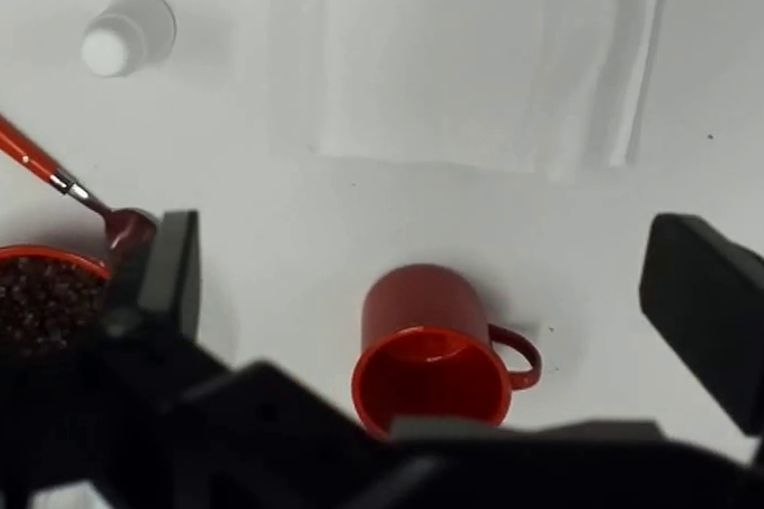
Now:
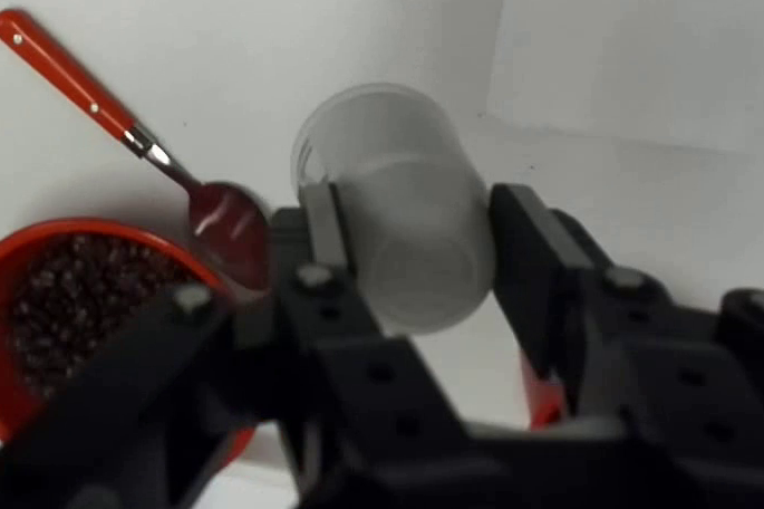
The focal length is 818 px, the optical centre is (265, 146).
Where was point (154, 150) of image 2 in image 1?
[74, 187]
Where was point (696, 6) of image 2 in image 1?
[441, 68]
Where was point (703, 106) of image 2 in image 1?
[456, 137]
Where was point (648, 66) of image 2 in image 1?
[415, 111]
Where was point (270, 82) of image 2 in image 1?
[156, 132]
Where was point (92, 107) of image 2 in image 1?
[23, 158]
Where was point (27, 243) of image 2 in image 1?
out of view
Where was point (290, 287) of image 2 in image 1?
on the gripper
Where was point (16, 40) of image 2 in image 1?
out of view
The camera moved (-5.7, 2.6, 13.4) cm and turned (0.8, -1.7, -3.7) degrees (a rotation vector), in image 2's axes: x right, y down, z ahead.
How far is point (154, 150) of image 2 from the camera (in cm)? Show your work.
Match in image 1: (74, 187)
Lens distortion: small
With the camera's turn undone = (74, 187) rotated by (-0.8, 1.7, 3.7) degrees = (97, 187)
Shift in x = 97 − 154 = -57 px
Pixels from centre = 97 − 265 = -168 px
Depth = (focal length × move right − pixels from centre × move ahead) ÷ shift = (818 × (-5.7) − (-168) × 13.4) ÷ (-57) = (-4662.6 − (-2251.2)) ÷ (-57) = -2411.4 ÷ (-57) = 42.3 cm
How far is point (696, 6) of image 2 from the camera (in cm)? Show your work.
Match in image 1: (441, 68)
Lens distortion: small
With the camera's turn undone = (441, 68) rotated by (-0.8, 1.7, 3.7) degrees = (471, 91)
Shift in x = 471 − 696 = -225 px
Pixels from centre = 471 − 265 = 206 px
Depth = (focal length × move right − pixels from centre × move ahead) ÷ shift = (818 × (-5.7) − 206 × 13.4) ÷ (-225) = (-4662.6 − 2760.4) ÷ (-225) = -7423 ÷ (-225) = 33.0 cm
